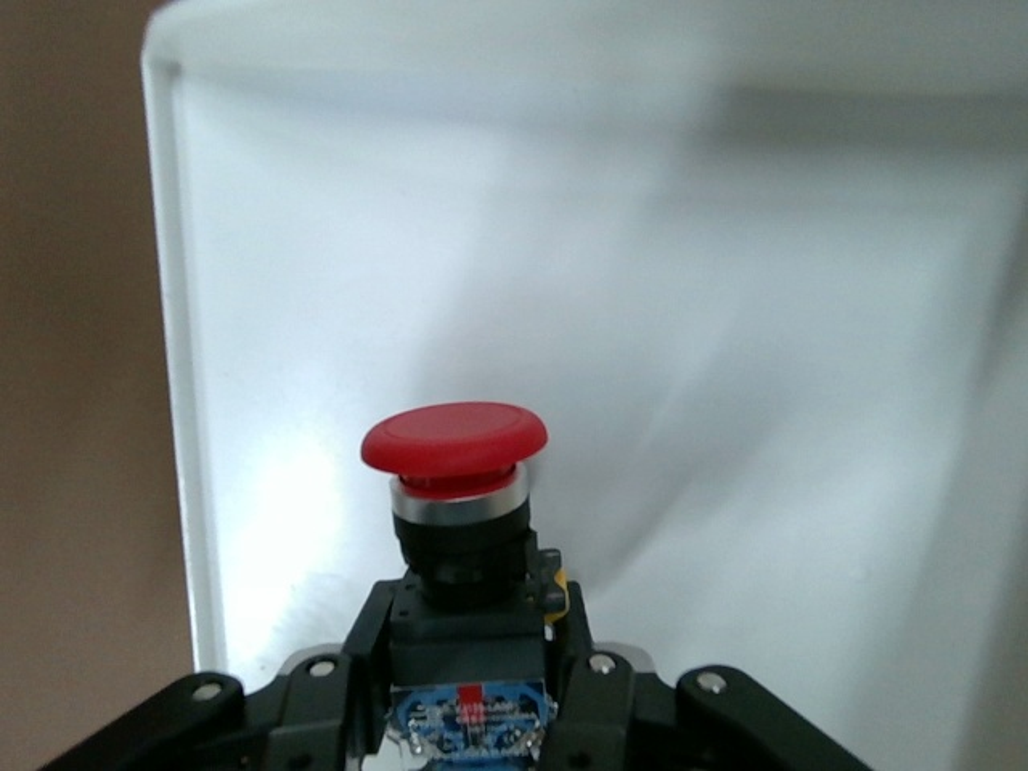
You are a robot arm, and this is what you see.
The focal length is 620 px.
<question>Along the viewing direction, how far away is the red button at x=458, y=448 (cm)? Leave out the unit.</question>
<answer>13.2</answer>
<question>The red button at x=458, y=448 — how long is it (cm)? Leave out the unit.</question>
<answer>4.0</answer>
